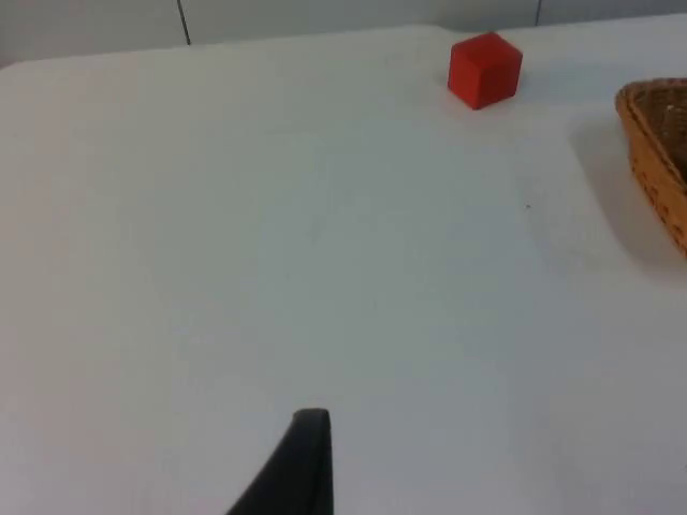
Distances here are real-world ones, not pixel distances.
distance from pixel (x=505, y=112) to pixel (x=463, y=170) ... 0.097 meters
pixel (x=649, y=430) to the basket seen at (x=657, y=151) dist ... 0.213 meters
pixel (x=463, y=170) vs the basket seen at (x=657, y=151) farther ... pixel (x=463, y=170)
